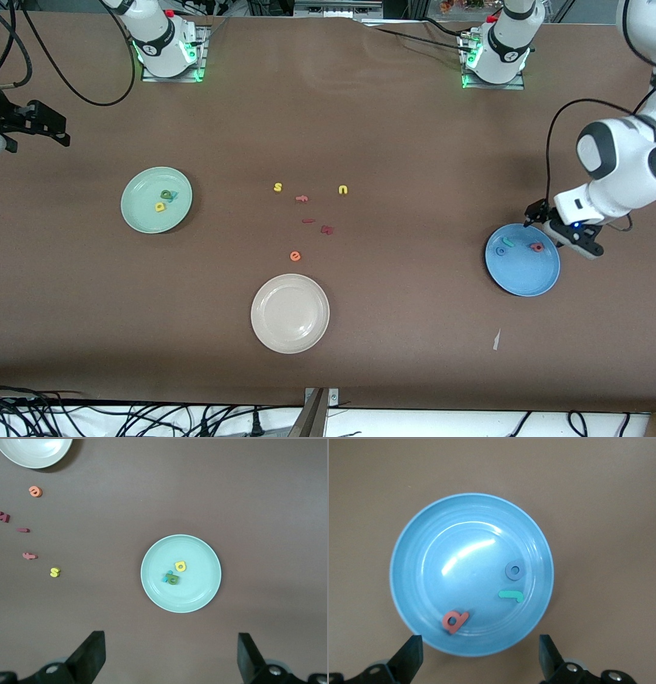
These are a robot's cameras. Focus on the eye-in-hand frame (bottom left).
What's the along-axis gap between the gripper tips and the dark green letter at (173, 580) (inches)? 16 in
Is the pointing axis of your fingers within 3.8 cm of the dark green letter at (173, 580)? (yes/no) No
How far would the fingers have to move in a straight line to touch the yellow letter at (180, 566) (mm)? 411 mm
